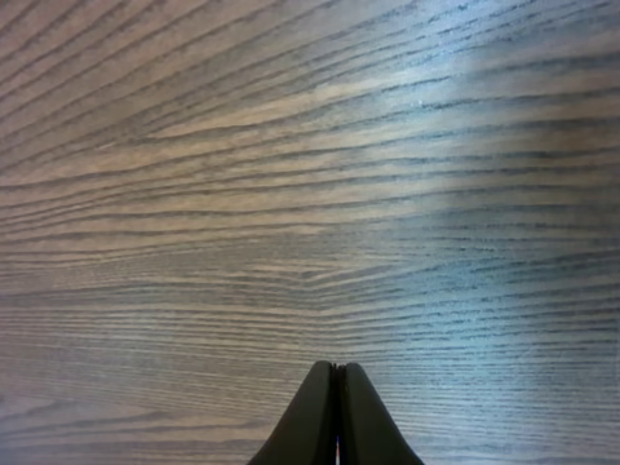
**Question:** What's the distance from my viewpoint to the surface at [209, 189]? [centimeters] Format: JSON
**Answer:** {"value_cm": 19.1}

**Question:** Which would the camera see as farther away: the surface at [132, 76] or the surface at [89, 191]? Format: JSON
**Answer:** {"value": "surface at [89, 191]"}

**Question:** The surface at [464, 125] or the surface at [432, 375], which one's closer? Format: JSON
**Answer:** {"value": "surface at [464, 125]"}

